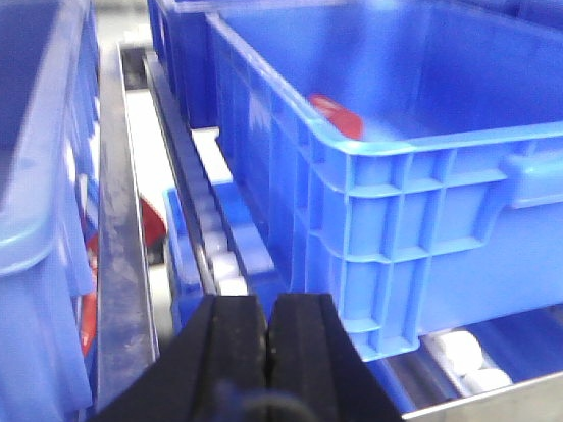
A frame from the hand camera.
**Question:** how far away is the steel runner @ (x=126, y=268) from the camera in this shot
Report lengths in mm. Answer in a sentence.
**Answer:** The camera is 392 mm from the steel runner @ (x=126, y=268).

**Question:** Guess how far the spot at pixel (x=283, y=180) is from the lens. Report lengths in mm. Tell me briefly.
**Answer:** About 404 mm.

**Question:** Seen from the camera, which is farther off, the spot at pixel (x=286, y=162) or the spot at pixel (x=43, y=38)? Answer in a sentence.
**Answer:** It would be the spot at pixel (x=43, y=38).

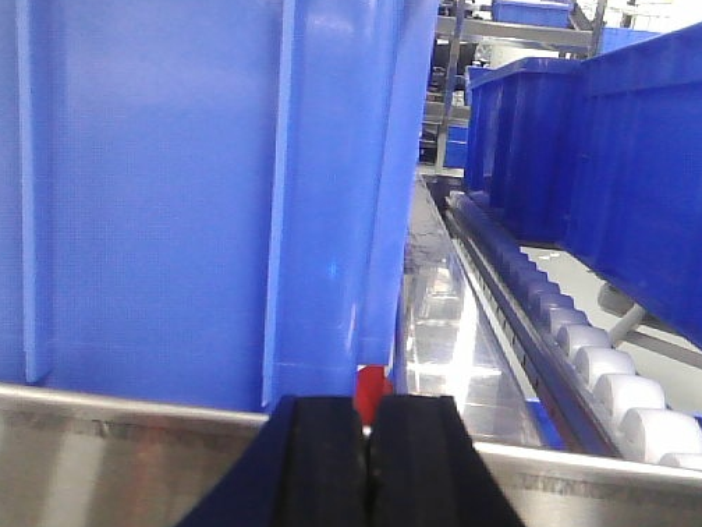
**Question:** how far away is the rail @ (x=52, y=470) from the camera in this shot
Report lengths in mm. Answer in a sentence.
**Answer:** The camera is 182 mm from the rail @ (x=52, y=470).

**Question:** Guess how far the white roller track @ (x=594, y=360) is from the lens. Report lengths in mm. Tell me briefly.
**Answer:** About 377 mm.

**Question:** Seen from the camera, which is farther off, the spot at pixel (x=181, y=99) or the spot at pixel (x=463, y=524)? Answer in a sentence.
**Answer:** It would be the spot at pixel (x=181, y=99).

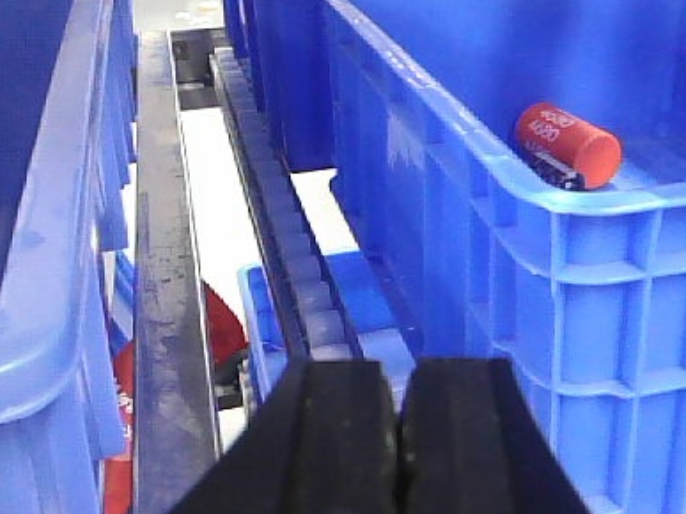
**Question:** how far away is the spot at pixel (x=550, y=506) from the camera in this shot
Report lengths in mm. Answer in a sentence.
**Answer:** The camera is 85 mm from the spot at pixel (x=550, y=506).

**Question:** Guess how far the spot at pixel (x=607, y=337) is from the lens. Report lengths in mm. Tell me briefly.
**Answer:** About 317 mm.

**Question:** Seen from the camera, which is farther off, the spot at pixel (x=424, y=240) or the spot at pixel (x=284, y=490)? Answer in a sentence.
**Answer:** It would be the spot at pixel (x=424, y=240).

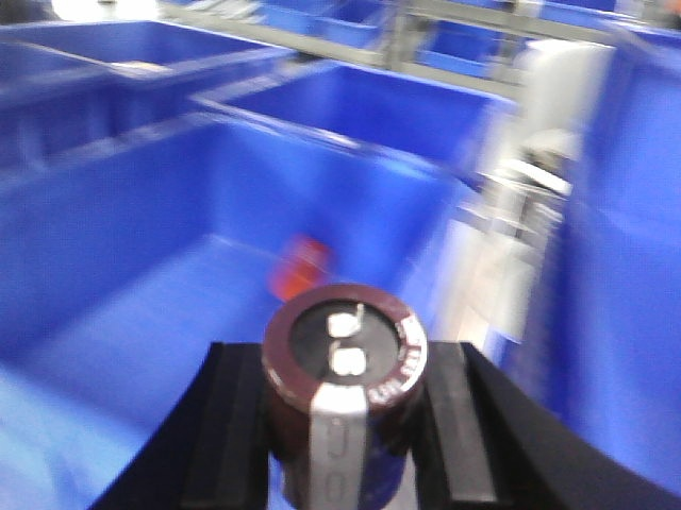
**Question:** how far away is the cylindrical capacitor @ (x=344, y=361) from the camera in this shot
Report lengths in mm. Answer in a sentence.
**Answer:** The camera is 88 mm from the cylindrical capacitor @ (x=344, y=361).

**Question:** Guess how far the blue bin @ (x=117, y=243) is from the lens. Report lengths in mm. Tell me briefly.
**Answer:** About 487 mm.

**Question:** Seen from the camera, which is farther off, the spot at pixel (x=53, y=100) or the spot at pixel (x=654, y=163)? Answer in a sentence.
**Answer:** It would be the spot at pixel (x=53, y=100).

